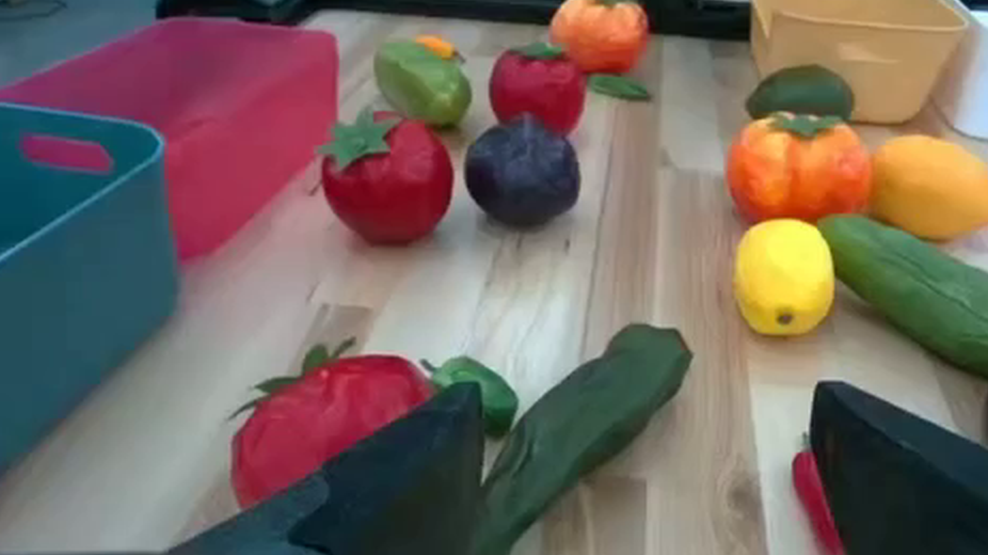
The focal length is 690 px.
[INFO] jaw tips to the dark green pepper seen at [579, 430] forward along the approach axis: 4.5 in
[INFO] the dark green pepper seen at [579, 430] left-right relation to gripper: left
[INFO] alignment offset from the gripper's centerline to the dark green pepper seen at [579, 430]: left by 0.5 in; down by 2.8 in
